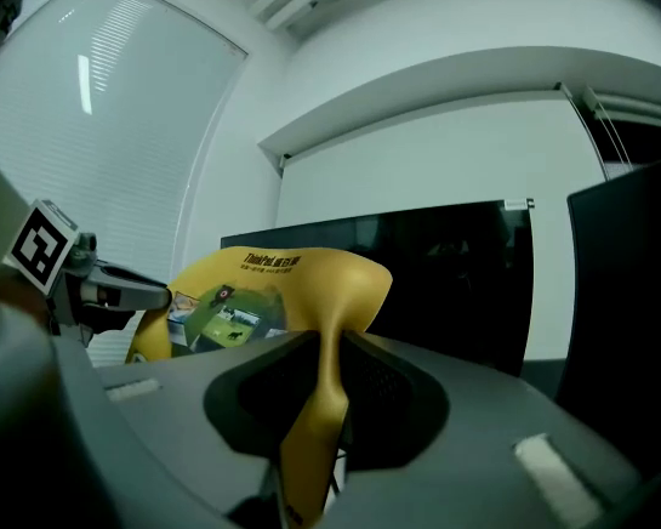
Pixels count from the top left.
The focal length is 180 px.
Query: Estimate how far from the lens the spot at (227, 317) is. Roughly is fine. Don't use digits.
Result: sixteen centimetres
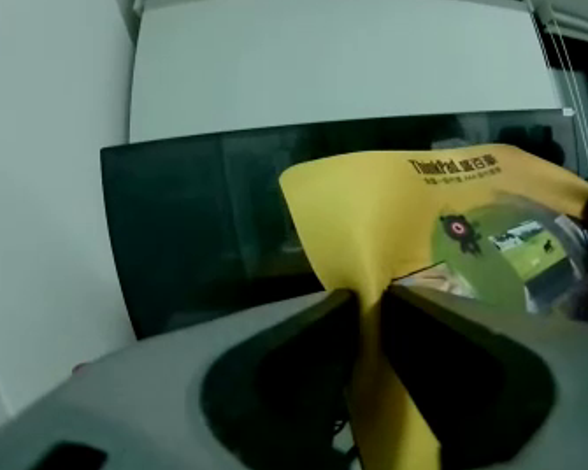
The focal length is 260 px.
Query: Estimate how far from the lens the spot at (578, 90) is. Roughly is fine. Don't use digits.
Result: seventy-two centimetres
